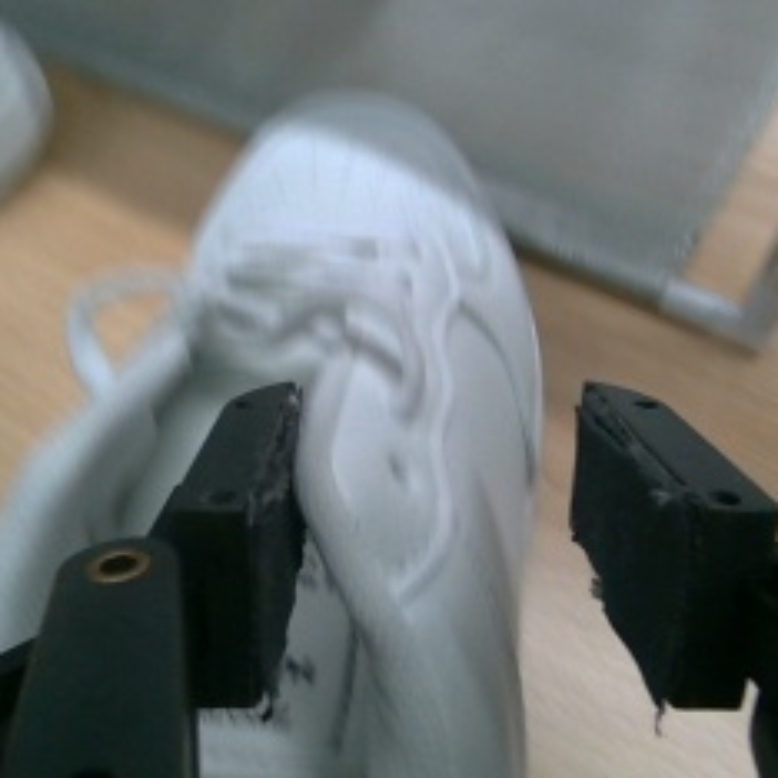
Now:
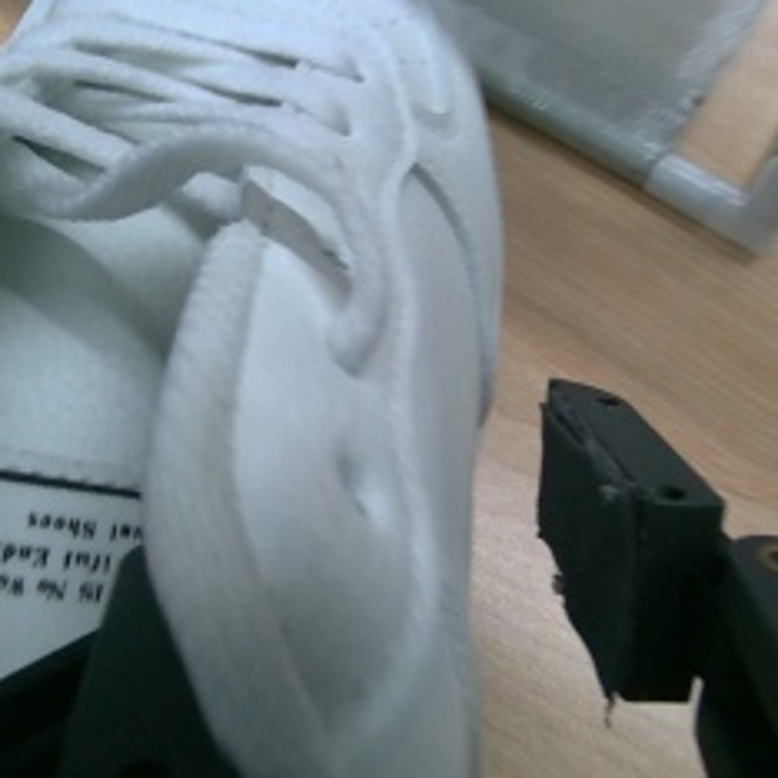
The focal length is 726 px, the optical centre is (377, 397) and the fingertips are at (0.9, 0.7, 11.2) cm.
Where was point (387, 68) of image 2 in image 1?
[437, 243]
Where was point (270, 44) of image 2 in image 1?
[367, 238]
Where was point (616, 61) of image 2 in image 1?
[626, 214]
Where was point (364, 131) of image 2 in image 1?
[421, 285]
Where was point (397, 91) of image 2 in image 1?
[445, 257]
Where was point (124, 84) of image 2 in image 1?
[273, 272]
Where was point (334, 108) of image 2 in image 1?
[401, 273]
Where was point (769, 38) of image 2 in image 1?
[751, 183]
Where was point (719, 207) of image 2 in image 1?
[721, 317]
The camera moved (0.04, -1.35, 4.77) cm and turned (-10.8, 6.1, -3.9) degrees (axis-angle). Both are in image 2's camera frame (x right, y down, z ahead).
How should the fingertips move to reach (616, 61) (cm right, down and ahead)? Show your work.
In image 1: (626, 214)
Lens distortion: small
Corrected for the turn = (626, 214) rotated by (10.8, -6.1, 3.9) degrees = (572, 84)
Disparity in x = 572 - 616 = -44 px
Pixels from centre = 572 - 377 = 195 px
Depth = (focal length · move right - pixels from centre · move ahead) / disparity = (726 · 0.04 - 195 · 4.77) / (-44) = (29.04 - 930.15) / (-44) = -901.11 / (-44) = 20.5 cm
Right of the camera = (x - centre x) · depth / focal length = (616 - 377) · 20.5 / 726 = 6.7 cm
Down from the camera = (y - centre y) · depth / focal length = (61 - 397) · 20.5 / 726 = -9.5 cm
Offset = (right, down, depth) - fingertips = (6.7, -9.5, 20.5) - (0.9, 0.7, 11.2) = (5.8, -10.2, 9.3) cm
Would the fingertips close on that exact spot? no
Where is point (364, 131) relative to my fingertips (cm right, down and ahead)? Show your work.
In image 1: (421, 285)
Lens distortion: small
Corrected for the turn = (421, 285) rotated by (10.8, -6.1, 3.9) degrees = (356, 140)
Disparity in y = 140 - 131 = 9 px, too small to triangulate
Depth by eye ≈ 10.8 cm
Right of the camera = (x - centre x) · depth / focal length = (364 - 377) · 10.8 / 726 = -0.2 cm
Down from the camera = (y - centre y) · depth / focal length = (131 - 397) · 10.8 / 726 = -4.0 cm
Offset = (right, down, depth) - fingertips = (-0.2, -4.0, 10.8) - (0.9, 0.7, 11.2) = (-1.1, -4.7, -0.4) cm
Would the fingertips close on that exact spot? no
